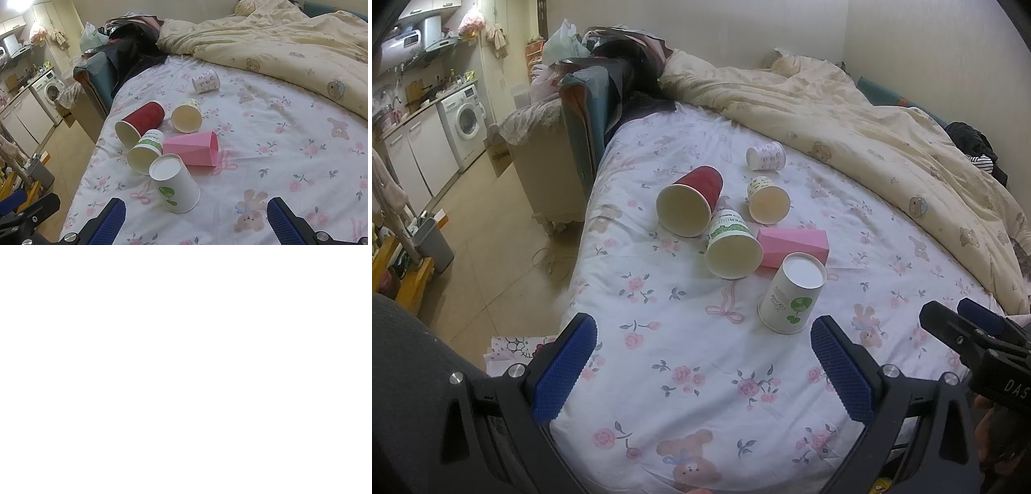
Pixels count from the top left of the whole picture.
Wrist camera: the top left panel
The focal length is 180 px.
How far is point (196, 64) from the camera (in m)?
0.73
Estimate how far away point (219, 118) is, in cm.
43.7
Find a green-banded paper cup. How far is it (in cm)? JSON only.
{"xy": [145, 150], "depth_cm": 32.4}
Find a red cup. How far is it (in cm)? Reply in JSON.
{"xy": [140, 124], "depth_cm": 39.8}
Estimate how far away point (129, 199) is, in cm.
32.2
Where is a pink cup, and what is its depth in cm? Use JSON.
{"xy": [192, 149], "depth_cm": 31.3}
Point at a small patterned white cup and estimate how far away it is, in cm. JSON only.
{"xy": [206, 81], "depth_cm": 51.6}
